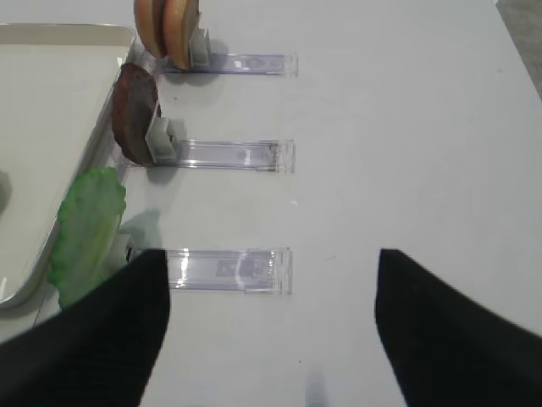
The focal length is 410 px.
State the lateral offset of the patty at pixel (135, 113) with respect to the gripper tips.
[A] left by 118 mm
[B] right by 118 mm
[A]
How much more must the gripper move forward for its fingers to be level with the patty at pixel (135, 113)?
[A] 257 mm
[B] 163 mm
[A]
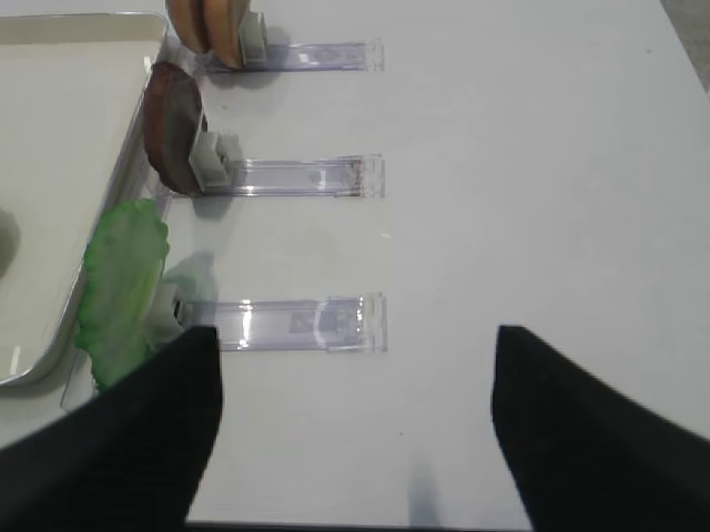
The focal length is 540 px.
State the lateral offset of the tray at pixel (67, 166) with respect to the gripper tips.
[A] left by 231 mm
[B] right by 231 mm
[A]
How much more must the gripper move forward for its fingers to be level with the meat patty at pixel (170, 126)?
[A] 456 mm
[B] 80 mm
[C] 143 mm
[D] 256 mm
[D]
